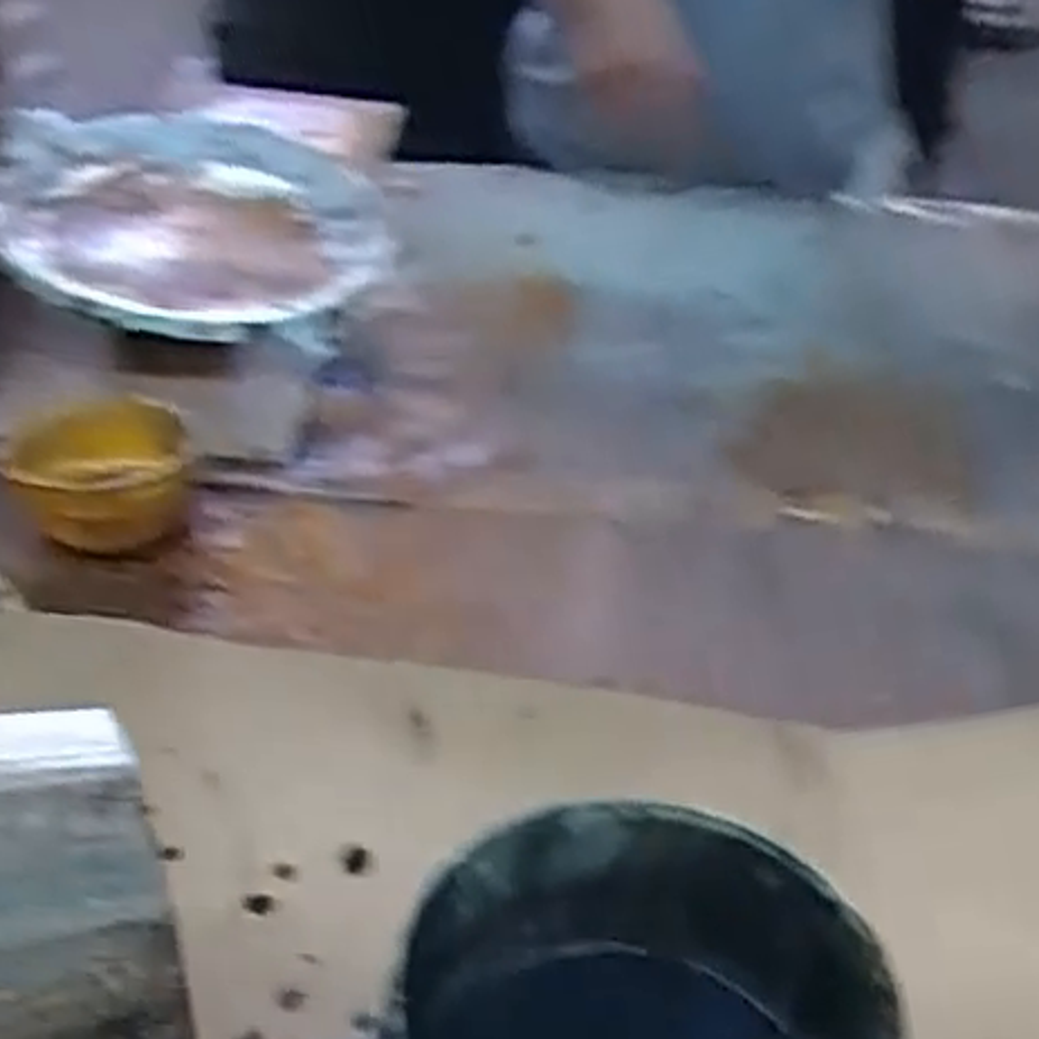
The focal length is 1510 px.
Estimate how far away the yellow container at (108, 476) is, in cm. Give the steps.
Endpoints: (0, 471), (192, 471)
True span ~ 12.2 cm
Span in pixels = 192 - 0 = 192 px
Distance from the camera = focal length * true span / span in pixels = 1510 * 12.2 / 192 = 95.9 cm
